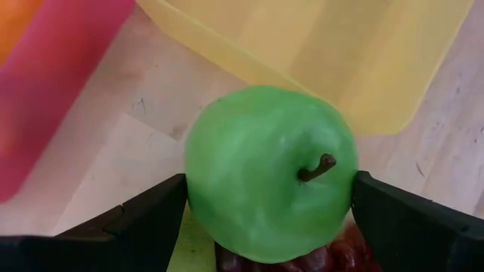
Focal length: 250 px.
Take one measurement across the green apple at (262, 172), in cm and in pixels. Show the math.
Actual size ≈ 6.6 cm
Edges: (185, 155), (350, 193)
Size in pixels = √((350 − 185)² + (193 − 155)²) = 169 px
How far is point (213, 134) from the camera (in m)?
0.087
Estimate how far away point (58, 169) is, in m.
0.173
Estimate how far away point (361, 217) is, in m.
0.095
